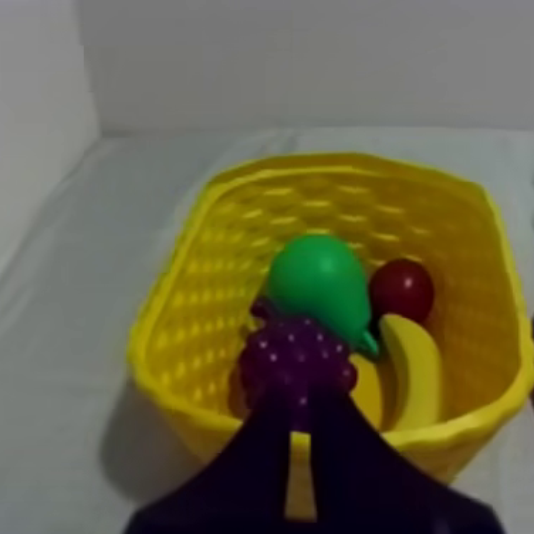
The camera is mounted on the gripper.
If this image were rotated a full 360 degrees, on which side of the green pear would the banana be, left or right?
right
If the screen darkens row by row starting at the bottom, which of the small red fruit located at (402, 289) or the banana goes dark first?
the banana
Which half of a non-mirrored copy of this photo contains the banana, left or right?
right
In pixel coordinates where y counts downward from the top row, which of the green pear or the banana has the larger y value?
the banana
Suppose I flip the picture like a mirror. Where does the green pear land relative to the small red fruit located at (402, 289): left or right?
right
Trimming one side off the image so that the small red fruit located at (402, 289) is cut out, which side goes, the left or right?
right
